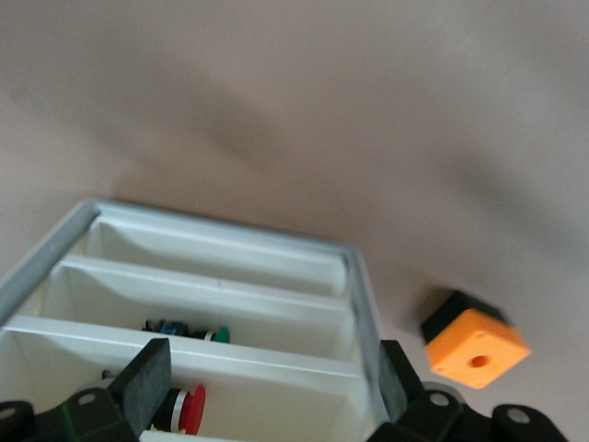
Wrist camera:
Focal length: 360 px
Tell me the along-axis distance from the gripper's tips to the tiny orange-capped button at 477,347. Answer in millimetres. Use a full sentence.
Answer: For the fingertips to be even with the tiny orange-capped button at 477,347, the arm must advance 208 mm.
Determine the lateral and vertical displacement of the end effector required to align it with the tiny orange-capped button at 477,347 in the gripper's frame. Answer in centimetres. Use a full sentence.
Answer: To center the tiny orange-capped button at 477,347 on the tool axis, the gripper moves 20.2 cm to the right and 8.8 cm down.
